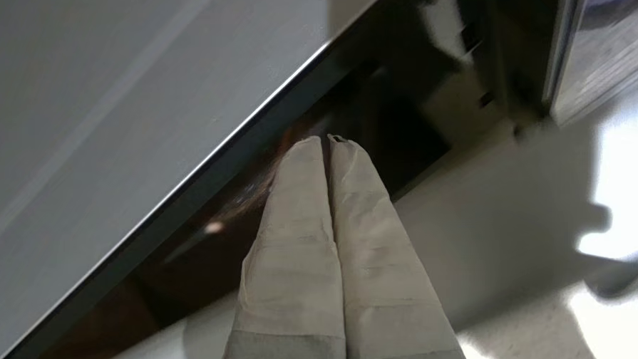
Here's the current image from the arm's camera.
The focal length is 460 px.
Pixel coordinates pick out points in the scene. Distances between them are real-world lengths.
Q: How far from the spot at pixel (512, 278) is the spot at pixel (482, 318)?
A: roughly 3.8 cm
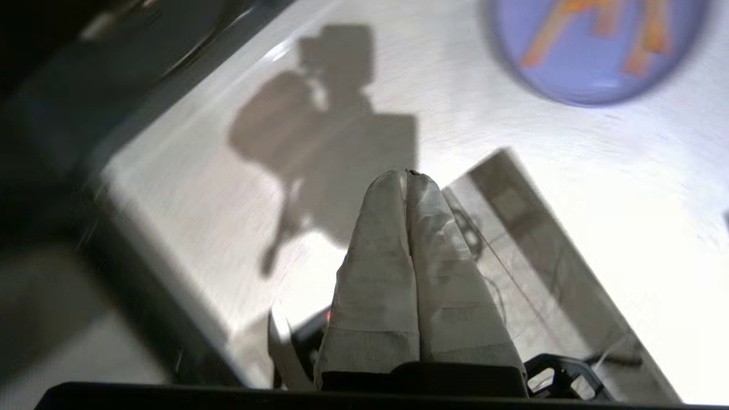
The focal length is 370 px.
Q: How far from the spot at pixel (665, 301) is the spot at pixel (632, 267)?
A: roughly 5.1 cm
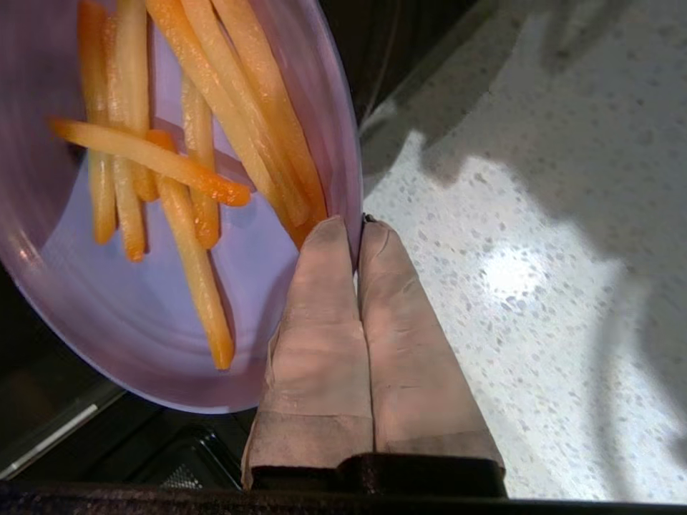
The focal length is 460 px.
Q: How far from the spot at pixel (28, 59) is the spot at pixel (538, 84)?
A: roughly 18.0 cm
